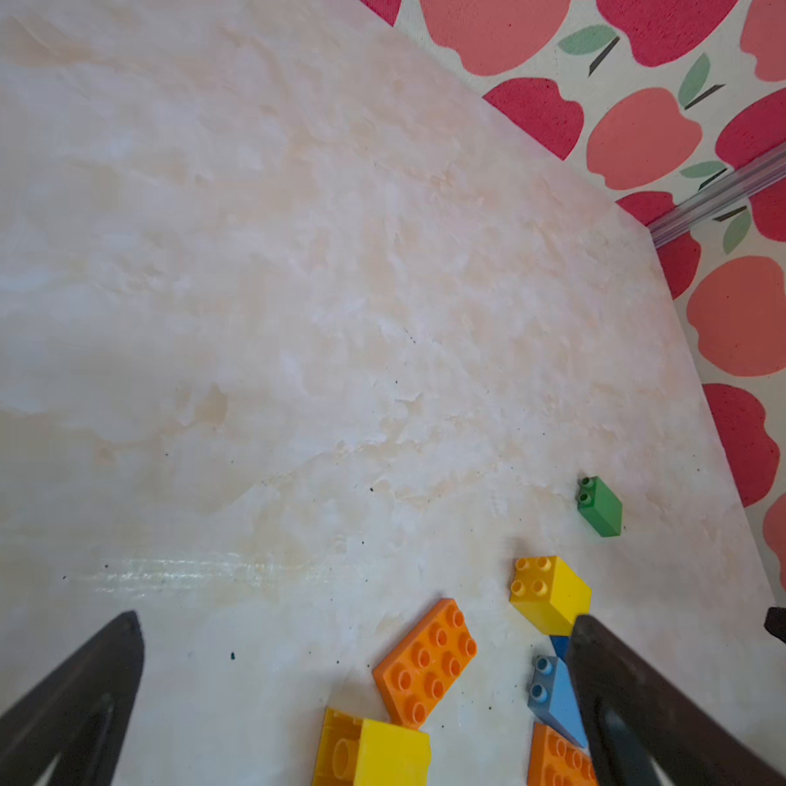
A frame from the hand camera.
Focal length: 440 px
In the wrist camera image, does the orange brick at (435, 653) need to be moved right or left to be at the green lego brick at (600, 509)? right
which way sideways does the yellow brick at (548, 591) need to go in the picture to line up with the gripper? left
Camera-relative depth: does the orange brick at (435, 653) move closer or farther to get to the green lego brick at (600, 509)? farther
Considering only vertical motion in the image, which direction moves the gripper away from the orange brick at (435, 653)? up
